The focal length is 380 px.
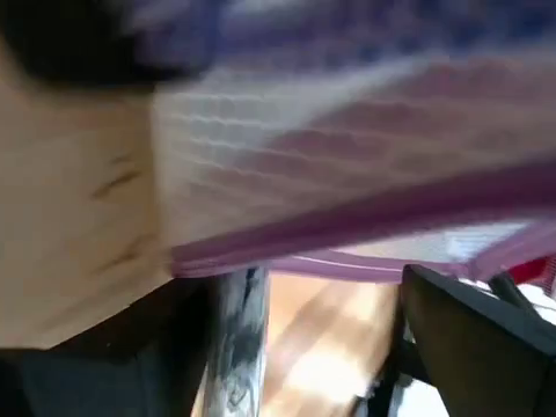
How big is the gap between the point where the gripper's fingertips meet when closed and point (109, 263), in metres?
0.06

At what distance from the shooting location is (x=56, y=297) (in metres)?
0.09

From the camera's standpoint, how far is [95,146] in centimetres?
9.1

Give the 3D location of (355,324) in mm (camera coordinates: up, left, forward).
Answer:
(-103, -67, 331)

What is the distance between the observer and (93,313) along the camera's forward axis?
102 millimetres

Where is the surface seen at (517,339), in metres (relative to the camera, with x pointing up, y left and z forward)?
(-0.022, -0.039, 0.062)

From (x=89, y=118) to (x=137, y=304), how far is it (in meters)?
0.05

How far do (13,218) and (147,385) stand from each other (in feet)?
0.16

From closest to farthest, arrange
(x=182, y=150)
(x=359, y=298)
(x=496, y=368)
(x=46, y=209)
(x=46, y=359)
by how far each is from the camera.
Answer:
1. (x=46, y=359)
2. (x=496, y=368)
3. (x=46, y=209)
4. (x=182, y=150)
5. (x=359, y=298)

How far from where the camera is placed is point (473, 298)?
0.08 metres

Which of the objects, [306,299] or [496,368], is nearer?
[496,368]

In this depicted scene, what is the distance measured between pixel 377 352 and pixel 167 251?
373 mm

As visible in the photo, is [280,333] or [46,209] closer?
[46,209]

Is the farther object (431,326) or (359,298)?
(359,298)

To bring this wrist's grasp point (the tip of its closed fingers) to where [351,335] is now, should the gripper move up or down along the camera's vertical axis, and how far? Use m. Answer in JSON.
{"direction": "down", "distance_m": 0.091}

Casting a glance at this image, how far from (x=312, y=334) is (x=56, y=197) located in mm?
204

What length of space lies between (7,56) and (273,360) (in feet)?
0.63

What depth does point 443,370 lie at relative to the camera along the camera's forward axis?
7.7 cm

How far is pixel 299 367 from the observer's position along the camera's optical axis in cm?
25.0

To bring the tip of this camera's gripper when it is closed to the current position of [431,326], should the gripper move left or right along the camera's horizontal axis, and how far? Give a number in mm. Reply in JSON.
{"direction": "right", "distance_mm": 26}

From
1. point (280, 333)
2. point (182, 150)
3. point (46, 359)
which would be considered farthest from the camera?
point (280, 333)

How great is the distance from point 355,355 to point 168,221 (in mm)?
294

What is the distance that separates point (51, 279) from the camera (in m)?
0.09

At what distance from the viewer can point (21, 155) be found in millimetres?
78

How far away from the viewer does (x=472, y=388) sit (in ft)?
0.22

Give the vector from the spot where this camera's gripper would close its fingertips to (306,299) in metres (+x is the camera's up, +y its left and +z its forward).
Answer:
(-0.036, -0.011, 0.125)

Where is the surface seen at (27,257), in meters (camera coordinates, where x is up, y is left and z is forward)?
(-0.011, 0.058, 0.084)
